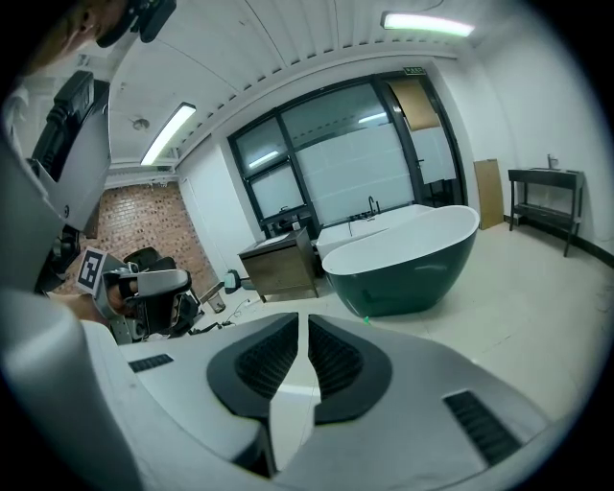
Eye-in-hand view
greater camera distance (the surface at (227, 195), the surface at (289, 260)) = the surface at (227, 195)
less depth (the surface at (385, 233) vs the surface at (417, 139)) = the surface at (385, 233)
camera range to the tub = 0.8 m
